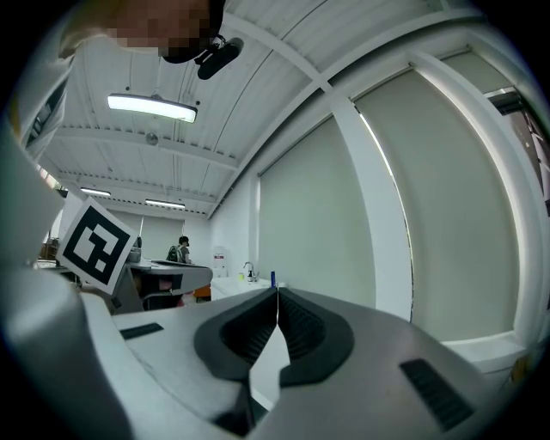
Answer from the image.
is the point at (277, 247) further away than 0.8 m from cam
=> Yes.
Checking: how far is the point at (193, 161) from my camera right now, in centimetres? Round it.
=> Approx. 222 cm.
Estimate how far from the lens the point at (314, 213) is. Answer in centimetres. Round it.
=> Approx. 123 cm.
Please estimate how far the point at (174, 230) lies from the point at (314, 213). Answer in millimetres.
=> Approx. 4946 mm.
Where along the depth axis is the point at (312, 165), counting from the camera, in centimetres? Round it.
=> Approx. 133 cm.
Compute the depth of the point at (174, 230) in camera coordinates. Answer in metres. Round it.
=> Approx. 4.00 m.
